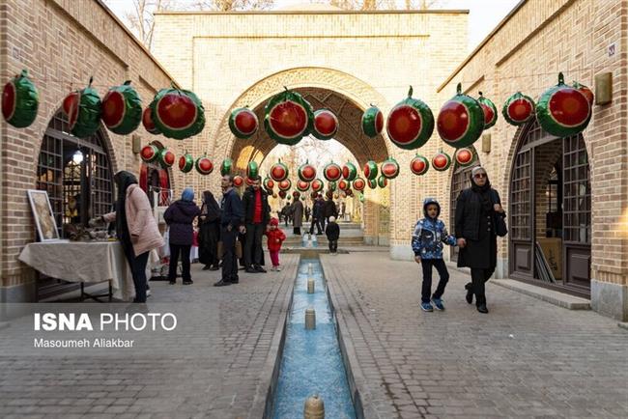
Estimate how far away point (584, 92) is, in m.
6.172
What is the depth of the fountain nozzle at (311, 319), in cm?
629.7
